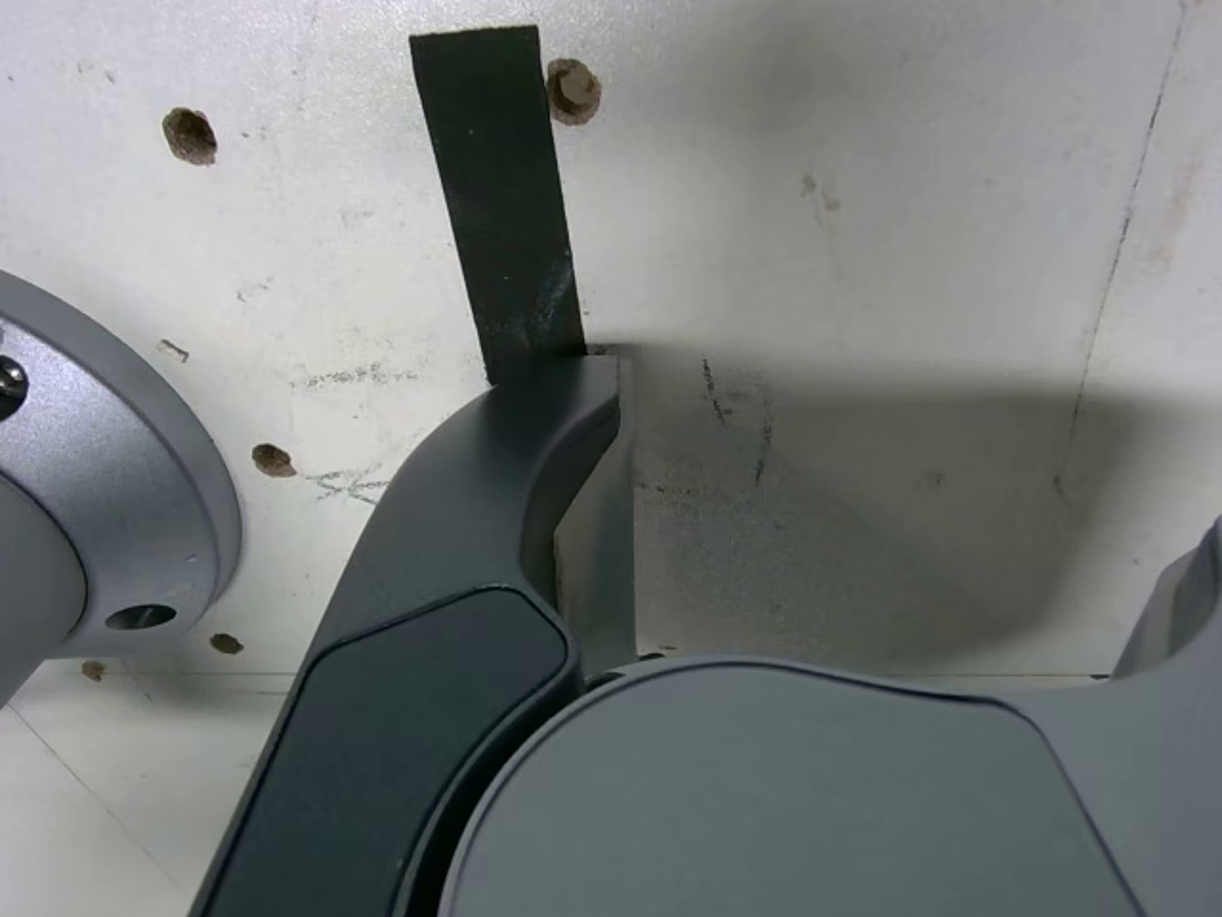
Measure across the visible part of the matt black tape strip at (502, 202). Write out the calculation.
Real size ≈ 1.9 cm
Edge pixels: (448, 211), (561, 193)
Size in the image = √((561 - 448)² + (211 - 193)²) = 114 px
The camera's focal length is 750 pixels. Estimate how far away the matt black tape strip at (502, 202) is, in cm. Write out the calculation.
Depth = focal length × real size / size in the image = 750 × 1.9 / 114 = 12.5 cm
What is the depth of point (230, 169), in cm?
12.0
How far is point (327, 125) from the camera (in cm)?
11.5
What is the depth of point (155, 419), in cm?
14.1
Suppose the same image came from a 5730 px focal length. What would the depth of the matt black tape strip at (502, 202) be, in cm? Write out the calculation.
Depth = focal length × real size / size in the image = 5730 × 1.9 / 114 = 95.5 cm
